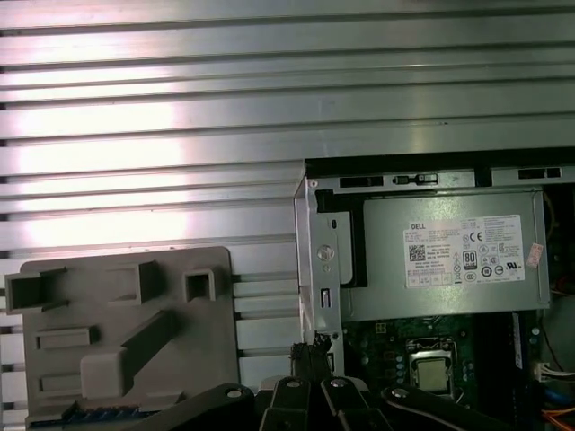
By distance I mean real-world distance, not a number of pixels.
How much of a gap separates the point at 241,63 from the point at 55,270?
0.29 m

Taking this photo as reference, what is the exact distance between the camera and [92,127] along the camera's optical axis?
0.38 m

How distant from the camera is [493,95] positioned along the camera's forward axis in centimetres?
39.1

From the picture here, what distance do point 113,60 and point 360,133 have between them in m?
0.28

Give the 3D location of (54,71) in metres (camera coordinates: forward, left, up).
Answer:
(0.382, 0.254, 0.161)

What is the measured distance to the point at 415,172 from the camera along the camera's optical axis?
0.22m

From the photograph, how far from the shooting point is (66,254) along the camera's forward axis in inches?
14.83

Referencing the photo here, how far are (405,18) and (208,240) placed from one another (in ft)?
1.07

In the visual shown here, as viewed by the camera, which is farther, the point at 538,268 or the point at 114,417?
the point at 114,417

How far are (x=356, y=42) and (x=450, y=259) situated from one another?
276 mm

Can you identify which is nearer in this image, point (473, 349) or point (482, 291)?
point (482, 291)

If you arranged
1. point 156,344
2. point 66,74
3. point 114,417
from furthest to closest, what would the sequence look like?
point 66,74 > point 114,417 > point 156,344

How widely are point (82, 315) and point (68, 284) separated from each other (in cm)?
3.6

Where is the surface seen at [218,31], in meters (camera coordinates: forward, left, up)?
(0.385, 0.075, 0.205)

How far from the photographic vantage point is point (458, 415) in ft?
0.31

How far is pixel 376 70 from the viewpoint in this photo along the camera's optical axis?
15.30 inches

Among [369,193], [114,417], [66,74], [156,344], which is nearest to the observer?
[369,193]

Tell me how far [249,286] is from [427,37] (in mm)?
337

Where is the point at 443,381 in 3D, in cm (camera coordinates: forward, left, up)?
(35.8, -15.8, -16.5)

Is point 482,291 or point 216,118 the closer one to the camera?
point 482,291

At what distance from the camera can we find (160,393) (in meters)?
0.36

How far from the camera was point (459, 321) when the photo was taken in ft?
1.20

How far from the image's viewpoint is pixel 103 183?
379 millimetres
